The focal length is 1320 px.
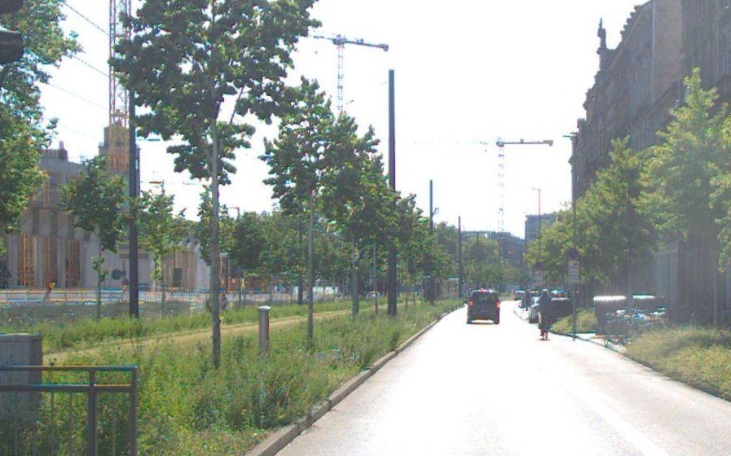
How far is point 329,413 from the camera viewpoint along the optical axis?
17163 mm

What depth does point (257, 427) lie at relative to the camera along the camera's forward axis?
13.0 metres

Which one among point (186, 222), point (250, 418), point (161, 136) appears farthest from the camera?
point (186, 222)

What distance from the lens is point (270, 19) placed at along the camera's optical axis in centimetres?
1633

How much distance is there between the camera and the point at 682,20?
2757 inches

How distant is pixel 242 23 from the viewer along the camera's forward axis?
16.4 metres

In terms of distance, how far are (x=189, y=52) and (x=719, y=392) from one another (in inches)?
443

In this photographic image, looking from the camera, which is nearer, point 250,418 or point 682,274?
point 250,418

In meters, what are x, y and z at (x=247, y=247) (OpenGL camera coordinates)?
(-6.75, -1.10, -76.77)

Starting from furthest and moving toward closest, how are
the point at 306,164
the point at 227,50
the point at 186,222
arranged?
the point at 186,222 > the point at 306,164 > the point at 227,50

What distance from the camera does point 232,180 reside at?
17.1 meters

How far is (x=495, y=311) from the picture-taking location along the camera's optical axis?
7348 cm

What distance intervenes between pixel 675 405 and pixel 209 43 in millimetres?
8647

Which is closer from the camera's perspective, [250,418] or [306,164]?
[250,418]

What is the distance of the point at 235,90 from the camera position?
1707 cm

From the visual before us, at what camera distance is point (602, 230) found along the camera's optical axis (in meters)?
56.0

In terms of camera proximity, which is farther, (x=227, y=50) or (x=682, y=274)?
(x=682, y=274)

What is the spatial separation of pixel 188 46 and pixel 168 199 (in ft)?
135

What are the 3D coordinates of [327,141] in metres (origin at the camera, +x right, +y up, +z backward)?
(-0.74, 1.62, -26.23)

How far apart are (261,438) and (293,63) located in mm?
5877

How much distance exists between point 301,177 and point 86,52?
47.7 meters

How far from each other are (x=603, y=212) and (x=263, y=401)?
1638 inches

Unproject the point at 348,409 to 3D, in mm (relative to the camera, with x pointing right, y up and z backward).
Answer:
(-234, -2338, -17860)
